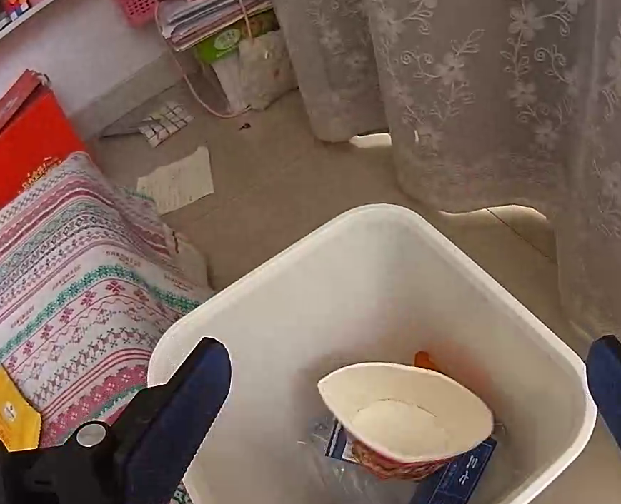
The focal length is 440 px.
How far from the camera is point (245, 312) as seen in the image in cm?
30.8

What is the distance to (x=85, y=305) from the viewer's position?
1.116ft

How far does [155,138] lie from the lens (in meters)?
1.03

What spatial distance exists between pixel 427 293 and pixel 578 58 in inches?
9.88

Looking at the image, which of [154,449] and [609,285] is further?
[609,285]

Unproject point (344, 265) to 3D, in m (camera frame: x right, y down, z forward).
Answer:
(0.025, 0.010, 0.324)

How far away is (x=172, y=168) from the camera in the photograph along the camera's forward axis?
3.016 feet

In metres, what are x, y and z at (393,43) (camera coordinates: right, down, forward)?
(0.077, -0.211, 0.404)

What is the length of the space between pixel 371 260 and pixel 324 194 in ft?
1.34

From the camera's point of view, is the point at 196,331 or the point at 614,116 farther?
the point at 196,331

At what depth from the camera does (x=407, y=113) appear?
472 mm

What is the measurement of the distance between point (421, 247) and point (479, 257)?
29.1 centimetres

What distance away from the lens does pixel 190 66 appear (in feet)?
3.90

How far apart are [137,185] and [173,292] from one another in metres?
0.59

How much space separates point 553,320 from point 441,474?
0.25 m

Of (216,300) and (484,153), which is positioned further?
(484,153)

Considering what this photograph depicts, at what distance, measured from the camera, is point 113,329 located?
31.5 centimetres

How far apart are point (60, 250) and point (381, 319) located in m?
0.33

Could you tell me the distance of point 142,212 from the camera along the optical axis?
60.4 cm

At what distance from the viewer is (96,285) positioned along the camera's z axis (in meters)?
0.35

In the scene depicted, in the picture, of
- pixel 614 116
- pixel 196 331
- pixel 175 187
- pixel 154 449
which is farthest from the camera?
pixel 175 187

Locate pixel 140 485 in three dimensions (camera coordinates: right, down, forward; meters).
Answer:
(-0.034, 0.043, 0.070)

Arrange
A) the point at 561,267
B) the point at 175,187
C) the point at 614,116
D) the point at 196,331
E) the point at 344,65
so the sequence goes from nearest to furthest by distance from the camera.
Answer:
1. the point at 614,116
2. the point at 196,331
3. the point at 561,267
4. the point at 344,65
5. the point at 175,187
